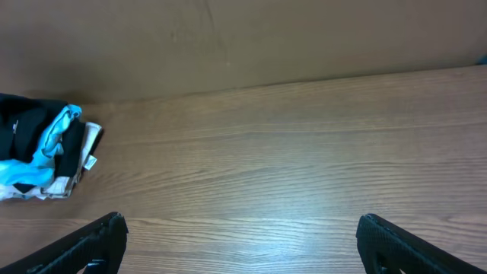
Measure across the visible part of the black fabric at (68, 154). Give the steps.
Real span ≈ 15.5 cm
Opposite edges: (64, 176), (75, 119)
Apparent span = √((75 − 64)² + (176 − 119)²) = 58 px
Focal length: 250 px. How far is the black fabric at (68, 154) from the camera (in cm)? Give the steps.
Depth = focal length × real span ÷ apparent span = 250 × 15.5 ÷ 58 = 66.8 cm
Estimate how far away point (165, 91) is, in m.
0.76
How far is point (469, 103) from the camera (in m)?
0.58
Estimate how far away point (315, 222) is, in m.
0.52
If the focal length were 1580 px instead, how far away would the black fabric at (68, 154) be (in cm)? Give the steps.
Depth = focal length × real span ÷ apparent span = 1580 × 15.5 ÷ 58 = 422.2 cm
